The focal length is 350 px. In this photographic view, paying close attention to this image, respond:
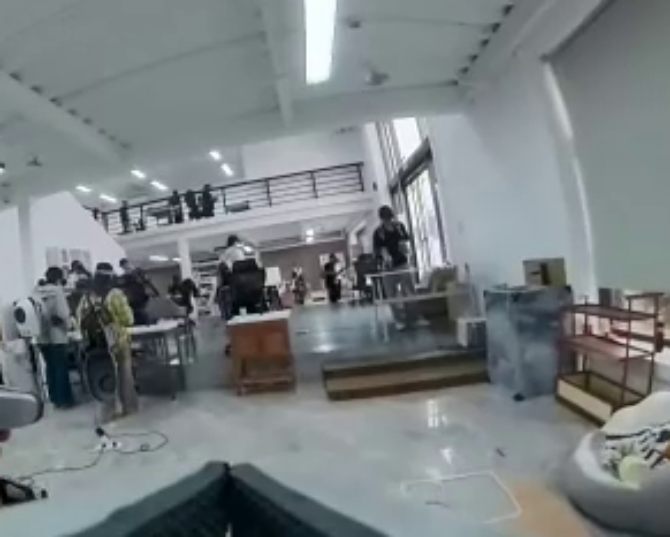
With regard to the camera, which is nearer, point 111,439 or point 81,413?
point 111,439

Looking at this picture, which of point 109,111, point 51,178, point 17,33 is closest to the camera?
point 17,33

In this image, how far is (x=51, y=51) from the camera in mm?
1611

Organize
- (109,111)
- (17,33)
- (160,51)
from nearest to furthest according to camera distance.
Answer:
(17,33) → (160,51) → (109,111)

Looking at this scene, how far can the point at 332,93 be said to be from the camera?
3.416 meters

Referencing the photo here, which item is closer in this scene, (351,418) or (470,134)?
(351,418)

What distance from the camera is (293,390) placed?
3.355 m

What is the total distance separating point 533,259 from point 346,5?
8.488ft

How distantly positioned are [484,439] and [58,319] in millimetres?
3880

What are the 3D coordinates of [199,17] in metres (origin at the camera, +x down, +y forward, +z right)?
(-1.673, 1.900, -0.769)

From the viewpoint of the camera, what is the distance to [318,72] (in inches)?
95.72

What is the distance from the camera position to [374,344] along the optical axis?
13.088 ft

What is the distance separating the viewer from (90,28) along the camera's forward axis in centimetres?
160.1

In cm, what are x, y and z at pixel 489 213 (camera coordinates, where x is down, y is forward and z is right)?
(-59.7, 388.4, 168.9)

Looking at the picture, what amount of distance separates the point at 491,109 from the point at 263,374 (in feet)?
11.477

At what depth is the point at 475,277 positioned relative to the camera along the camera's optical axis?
14.300 feet

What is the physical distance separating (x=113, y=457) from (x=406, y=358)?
271.2 centimetres

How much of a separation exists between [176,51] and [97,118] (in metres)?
1.162

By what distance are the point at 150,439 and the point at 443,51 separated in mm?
4132

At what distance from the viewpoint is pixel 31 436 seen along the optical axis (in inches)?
80.72

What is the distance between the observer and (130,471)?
5.773 feet

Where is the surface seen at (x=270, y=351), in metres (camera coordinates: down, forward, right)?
(0.802, 3.268, -0.598)

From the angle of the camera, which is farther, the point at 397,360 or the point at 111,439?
the point at 397,360
